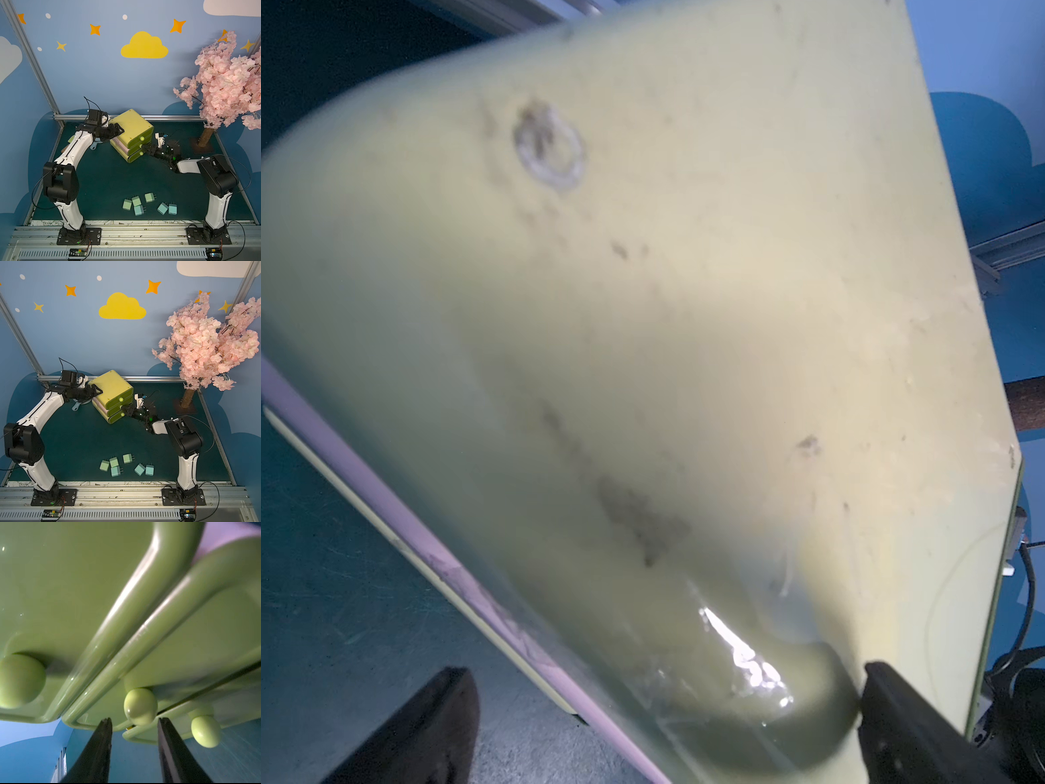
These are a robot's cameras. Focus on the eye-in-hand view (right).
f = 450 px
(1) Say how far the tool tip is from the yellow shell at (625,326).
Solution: ~69 millimetres
